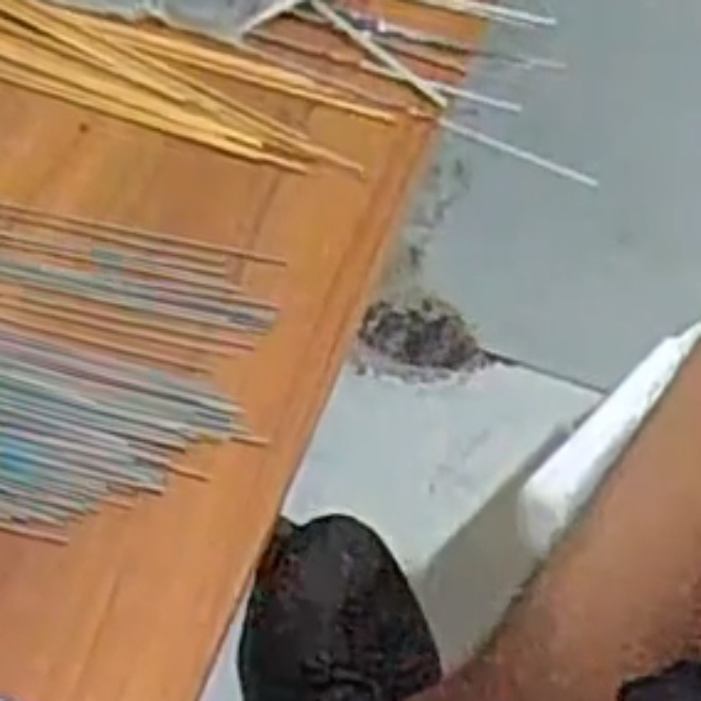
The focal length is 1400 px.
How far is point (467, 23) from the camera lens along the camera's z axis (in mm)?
689

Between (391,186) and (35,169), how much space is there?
158 millimetres

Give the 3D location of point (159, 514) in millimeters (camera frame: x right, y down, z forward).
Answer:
(-71, 61, 519)

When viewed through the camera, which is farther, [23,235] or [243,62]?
[243,62]

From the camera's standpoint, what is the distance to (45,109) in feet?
2.066

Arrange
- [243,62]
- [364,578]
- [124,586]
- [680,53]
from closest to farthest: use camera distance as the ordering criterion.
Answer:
[124,586]
[243,62]
[364,578]
[680,53]

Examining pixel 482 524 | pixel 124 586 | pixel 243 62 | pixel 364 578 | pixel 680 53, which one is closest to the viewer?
pixel 124 586

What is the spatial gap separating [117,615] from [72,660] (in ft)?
0.073

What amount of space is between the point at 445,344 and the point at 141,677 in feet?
1.644

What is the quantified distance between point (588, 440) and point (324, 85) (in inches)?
10.02

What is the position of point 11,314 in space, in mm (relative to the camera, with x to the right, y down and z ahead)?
(-139, -15, 567)

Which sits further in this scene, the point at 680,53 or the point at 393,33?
the point at 680,53

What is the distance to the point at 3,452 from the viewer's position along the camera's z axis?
527 millimetres

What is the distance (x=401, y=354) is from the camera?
0.938m

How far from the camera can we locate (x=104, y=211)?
607 mm

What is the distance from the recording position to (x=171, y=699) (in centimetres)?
47.5

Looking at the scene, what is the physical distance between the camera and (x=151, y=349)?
56.1cm

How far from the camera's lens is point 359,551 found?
793 millimetres

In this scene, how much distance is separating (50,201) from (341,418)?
1.043ft

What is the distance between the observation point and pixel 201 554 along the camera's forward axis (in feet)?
1.685

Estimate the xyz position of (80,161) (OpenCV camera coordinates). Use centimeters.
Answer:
(-12.0, -8.4, 61.7)

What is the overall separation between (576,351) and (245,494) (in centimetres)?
54.5

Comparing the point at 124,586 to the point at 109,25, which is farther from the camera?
the point at 109,25
